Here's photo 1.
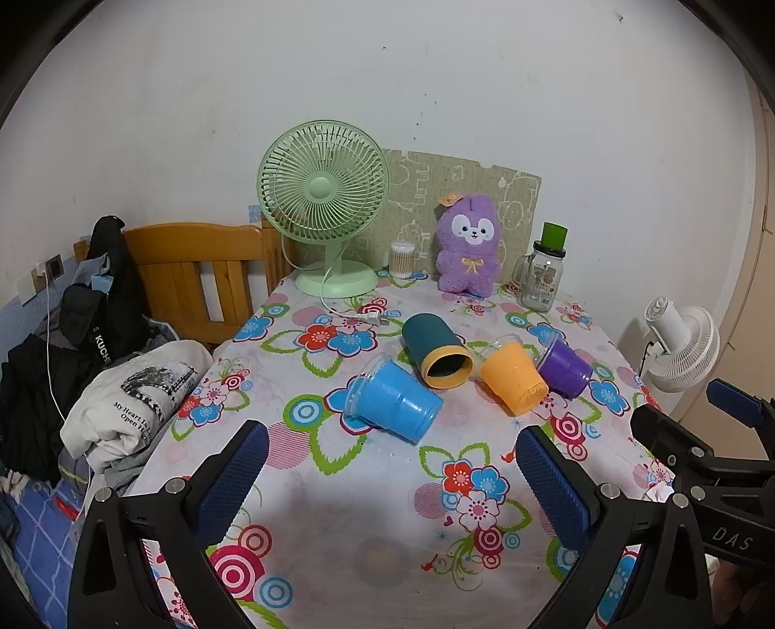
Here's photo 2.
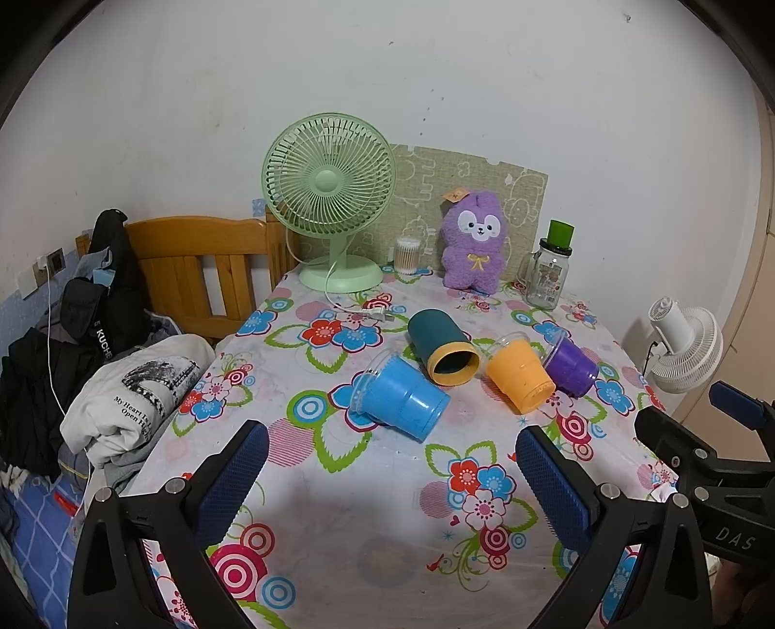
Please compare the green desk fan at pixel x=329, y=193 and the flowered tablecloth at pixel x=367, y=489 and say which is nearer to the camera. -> Looks like the flowered tablecloth.
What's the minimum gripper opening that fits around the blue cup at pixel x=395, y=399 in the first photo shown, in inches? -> Close to 3.5 in.
